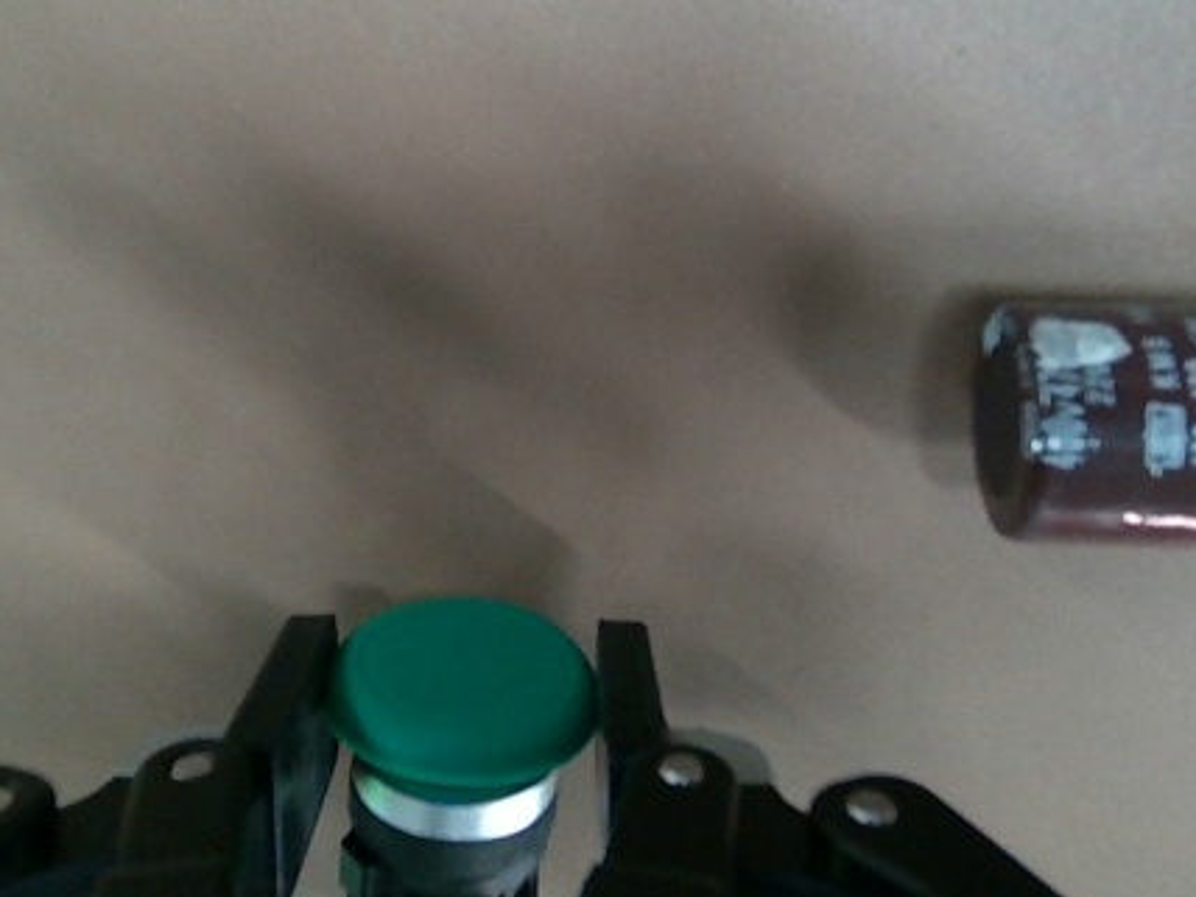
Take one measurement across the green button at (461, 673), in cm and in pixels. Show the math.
Actual size ≈ 2.8 cm
Edges: (461, 599), (461, 800)
Apparent size = 800 - 599 = 201 px
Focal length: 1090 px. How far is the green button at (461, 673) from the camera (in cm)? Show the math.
Distance = focal length · actual size / apparent size = 1090 · 2.8 / 201 = 15.2 cm
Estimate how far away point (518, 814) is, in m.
0.144
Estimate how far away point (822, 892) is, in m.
0.104
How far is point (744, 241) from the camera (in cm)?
14.6
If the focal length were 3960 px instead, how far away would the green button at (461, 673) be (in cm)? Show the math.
Distance = focal length · actual size / apparent size = 3960 · 2.8 / 201 = 55.2 cm
